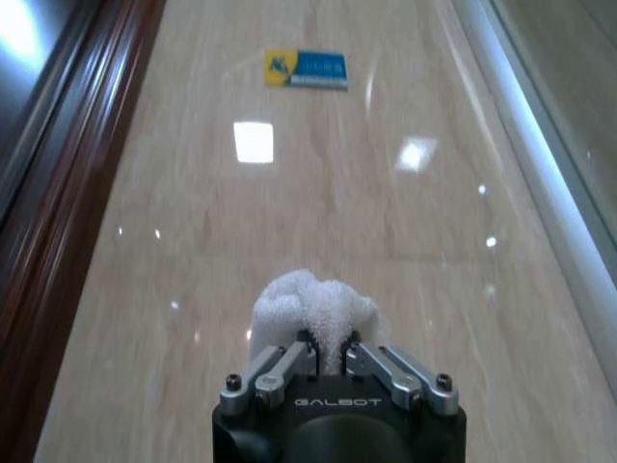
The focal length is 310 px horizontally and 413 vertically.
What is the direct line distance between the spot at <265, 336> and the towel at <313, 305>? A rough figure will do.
36 millimeters
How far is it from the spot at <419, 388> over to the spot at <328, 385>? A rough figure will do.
38 millimeters
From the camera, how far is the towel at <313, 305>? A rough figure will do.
190 millimeters
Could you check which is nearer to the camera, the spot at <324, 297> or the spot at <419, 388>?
The spot at <419, 388>
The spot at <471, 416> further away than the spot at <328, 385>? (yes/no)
Yes
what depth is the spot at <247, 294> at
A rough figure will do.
339 millimeters
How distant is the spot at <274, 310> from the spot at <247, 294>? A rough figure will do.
148 millimeters
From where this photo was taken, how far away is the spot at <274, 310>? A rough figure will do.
199 millimeters
